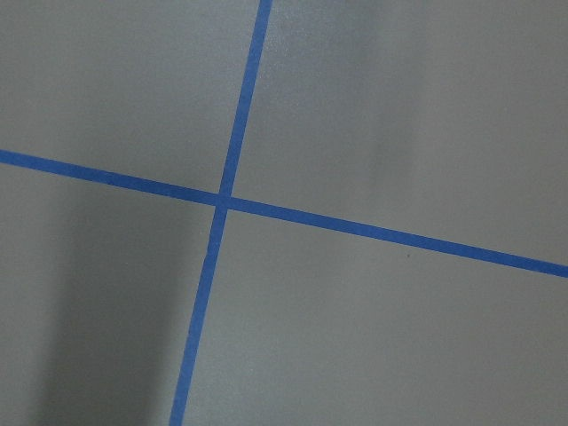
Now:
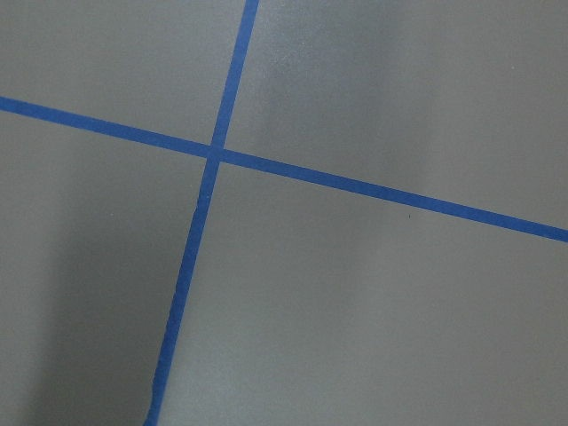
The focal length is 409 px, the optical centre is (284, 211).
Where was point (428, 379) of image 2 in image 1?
[426, 407]
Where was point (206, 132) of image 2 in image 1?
[214, 182]
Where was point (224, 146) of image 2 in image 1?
[232, 195]
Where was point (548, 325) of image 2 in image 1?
[540, 354]
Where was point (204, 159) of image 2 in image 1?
[213, 207]
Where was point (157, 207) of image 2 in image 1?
[169, 254]
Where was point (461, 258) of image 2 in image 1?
[456, 294]
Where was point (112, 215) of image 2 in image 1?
[127, 262]
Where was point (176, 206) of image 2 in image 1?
[187, 252]
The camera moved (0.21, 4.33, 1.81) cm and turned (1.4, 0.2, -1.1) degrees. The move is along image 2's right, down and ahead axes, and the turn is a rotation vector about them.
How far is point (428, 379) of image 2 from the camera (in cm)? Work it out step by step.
In image 1: (426, 407)
Lens distortion: small
Corrected for the turn = (426, 407) rotated by (-1.4, -0.2, 1.1) degrees = (422, 422)
Shift in y = 422 - 379 = 43 px
Pixels from centre = 422 - 211 = 211 px
Depth = (focal length · move down - pixels from centre · move ahead) / shift = (409 · 4.33 - 211 · 1.81) / 43 = (1770.97 - 381.91) / 43 = 1389.06 / 43 = 32.3 cm
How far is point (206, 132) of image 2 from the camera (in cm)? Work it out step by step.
In image 1: (214, 182)
Lens distortion: small
Corrected for the turn = (214, 182) rotated by (-1.4, -0.2, 1.1) degrees = (213, 191)
Shift in y = 191 - 132 = 59 px
Pixels from centre = 191 - 211 = -20 px
Depth = (focal length · move down - pixels from centre · move ahead) / shift = (409 · 4.33 - (-20) · 1.81) / 59 = (1770.97 - (-36.2)) / 59 = 1807.17 / 59 = 30.6 cm
